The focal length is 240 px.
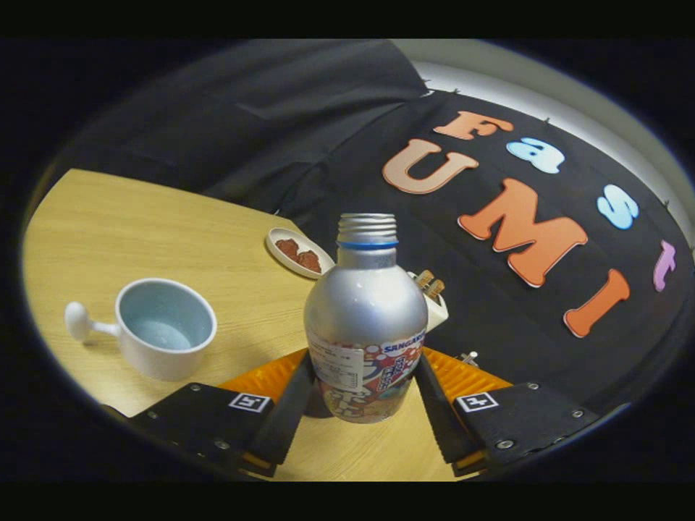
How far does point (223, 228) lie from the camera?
0.46 meters

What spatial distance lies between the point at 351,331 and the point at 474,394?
2.48 inches

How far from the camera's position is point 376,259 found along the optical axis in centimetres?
10.6

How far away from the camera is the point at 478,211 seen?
2.245 ft

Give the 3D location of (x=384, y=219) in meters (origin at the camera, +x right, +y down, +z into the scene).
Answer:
(0.017, -0.022, 0.106)

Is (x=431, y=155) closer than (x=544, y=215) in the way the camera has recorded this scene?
No

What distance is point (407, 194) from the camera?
812 mm

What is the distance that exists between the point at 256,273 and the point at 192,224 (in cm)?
17.0

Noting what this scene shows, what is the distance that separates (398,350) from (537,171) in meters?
0.89

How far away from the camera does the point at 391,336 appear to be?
97 mm

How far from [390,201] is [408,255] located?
0.24 metres

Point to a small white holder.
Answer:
[434,309]

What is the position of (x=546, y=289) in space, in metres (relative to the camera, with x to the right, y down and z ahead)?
(0.622, 0.095, 0.544)

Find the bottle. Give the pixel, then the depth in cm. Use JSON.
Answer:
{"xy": [364, 304], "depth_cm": 9.9}

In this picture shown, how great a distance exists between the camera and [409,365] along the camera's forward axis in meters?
0.11

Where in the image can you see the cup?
(164, 330)

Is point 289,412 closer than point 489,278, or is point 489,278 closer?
point 289,412

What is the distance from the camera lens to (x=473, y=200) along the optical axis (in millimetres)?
694

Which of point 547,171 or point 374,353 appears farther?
point 547,171

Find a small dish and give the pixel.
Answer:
[299,252]

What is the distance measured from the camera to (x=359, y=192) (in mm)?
894
